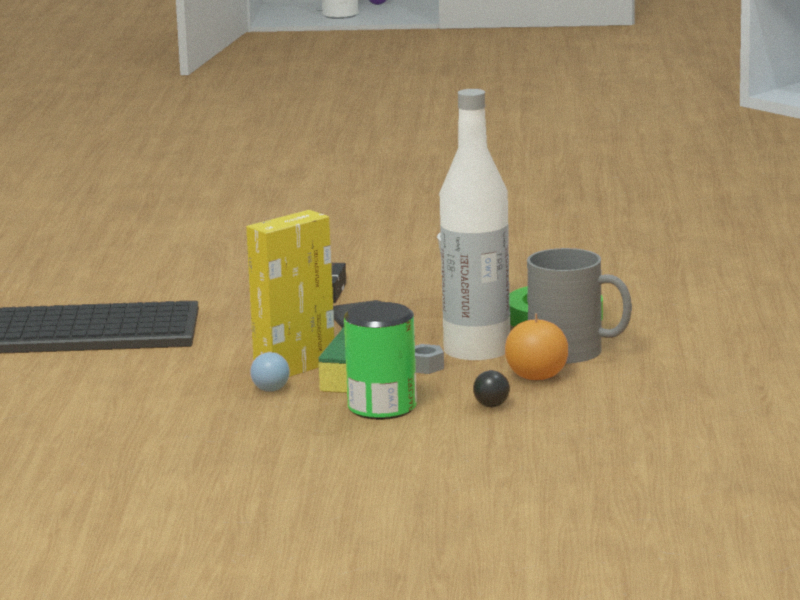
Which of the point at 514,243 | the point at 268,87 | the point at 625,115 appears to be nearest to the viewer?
the point at 514,243

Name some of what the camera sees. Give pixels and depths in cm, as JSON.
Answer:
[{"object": "ball", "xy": [491, 388], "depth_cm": 257.7}, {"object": "keyboard", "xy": [98, 326], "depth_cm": 283.8}]

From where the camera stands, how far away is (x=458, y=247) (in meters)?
2.702

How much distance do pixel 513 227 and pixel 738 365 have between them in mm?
590

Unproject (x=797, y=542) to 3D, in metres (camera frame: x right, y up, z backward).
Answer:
(0.369, -0.225, -2.251)

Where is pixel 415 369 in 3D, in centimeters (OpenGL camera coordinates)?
(1.7, -7.4, -259.0)

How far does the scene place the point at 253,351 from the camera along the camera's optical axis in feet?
8.891

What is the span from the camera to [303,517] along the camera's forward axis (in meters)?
2.340

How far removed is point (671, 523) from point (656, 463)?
0.484ft

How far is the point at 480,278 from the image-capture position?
2.709m

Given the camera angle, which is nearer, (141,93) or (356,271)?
(356,271)

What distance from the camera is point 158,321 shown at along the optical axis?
9.345 ft

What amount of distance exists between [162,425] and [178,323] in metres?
0.280

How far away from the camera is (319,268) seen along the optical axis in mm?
2697

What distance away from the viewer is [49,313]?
2.888 metres

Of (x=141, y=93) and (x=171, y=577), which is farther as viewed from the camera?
(x=141, y=93)

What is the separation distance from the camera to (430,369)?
270.1 centimetres

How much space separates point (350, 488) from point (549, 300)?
0.412 meters
